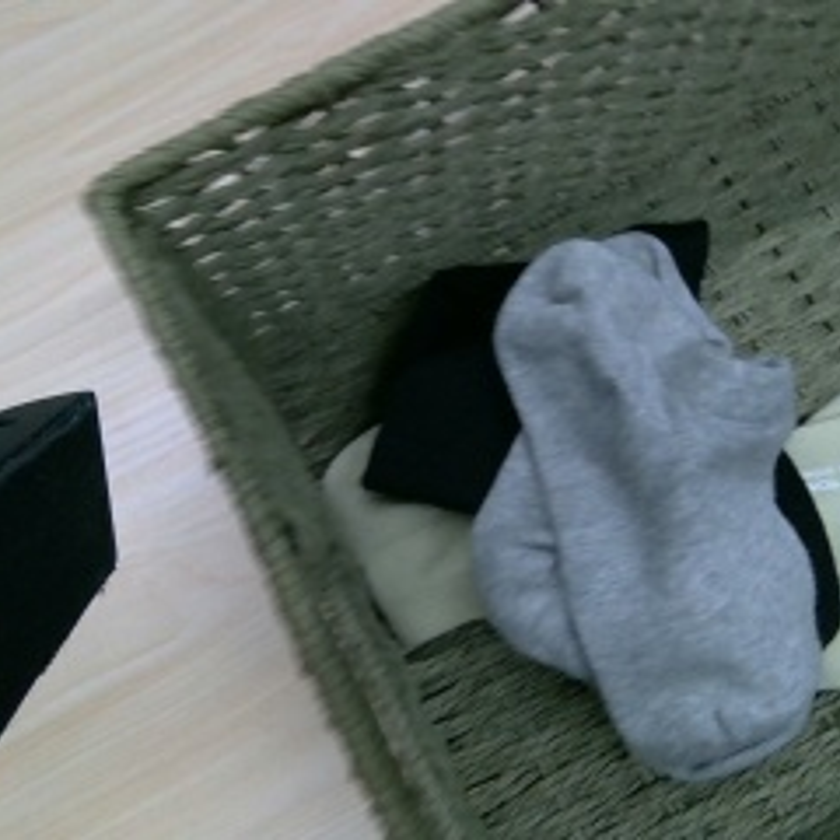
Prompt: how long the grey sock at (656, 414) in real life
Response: ~15.3 cm

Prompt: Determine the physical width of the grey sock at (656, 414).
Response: ~8.3 cm

